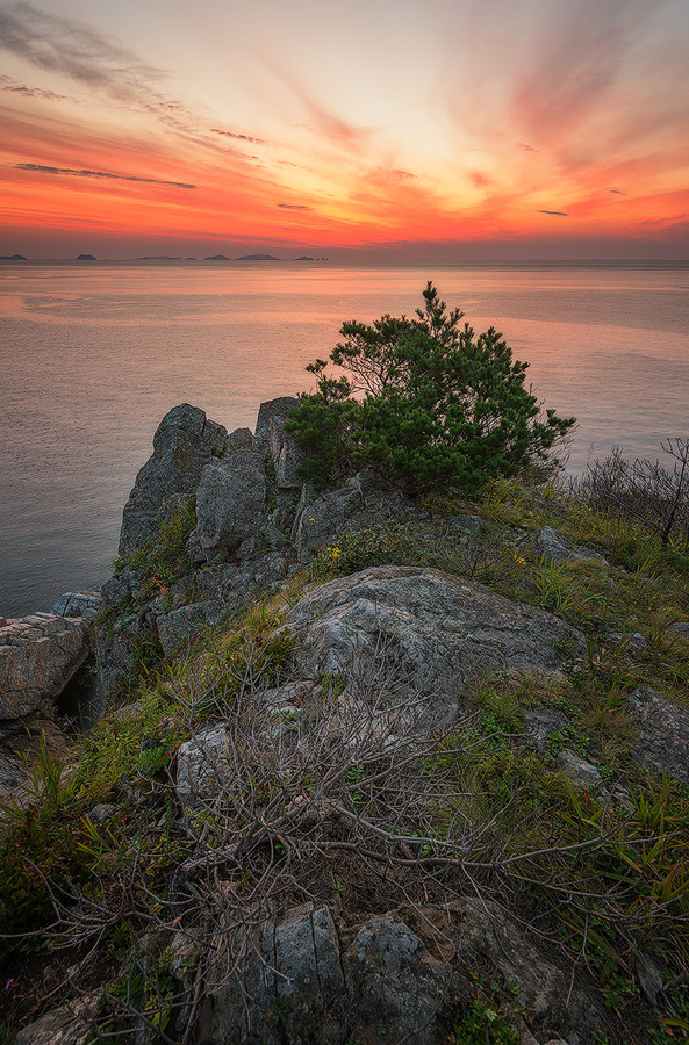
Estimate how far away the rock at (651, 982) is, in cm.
277.5
